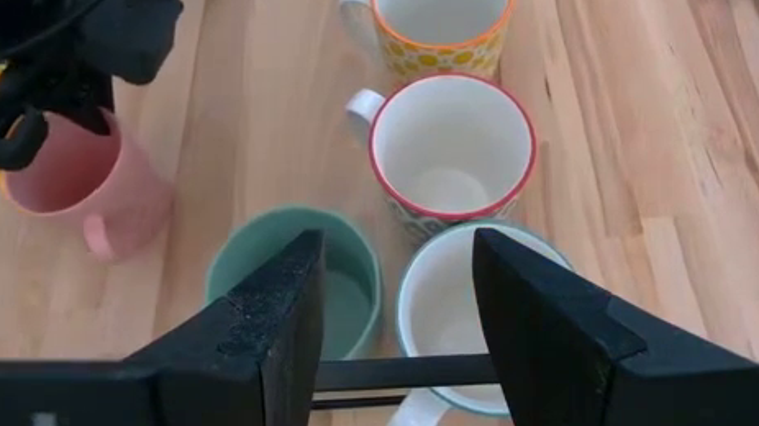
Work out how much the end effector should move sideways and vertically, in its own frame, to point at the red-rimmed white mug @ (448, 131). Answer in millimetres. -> 48 right, then 45 down
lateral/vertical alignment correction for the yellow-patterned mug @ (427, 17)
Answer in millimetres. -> 39 right, then 18 up
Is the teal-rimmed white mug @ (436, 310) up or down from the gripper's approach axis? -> down
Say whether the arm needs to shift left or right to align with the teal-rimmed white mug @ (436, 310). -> right
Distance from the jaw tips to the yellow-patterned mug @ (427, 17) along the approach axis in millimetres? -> 275
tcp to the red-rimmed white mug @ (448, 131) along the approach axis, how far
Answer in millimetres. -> 216
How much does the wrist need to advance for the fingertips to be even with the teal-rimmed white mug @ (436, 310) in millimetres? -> 107
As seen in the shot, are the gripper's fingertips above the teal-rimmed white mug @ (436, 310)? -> yes
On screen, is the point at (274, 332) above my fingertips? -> no
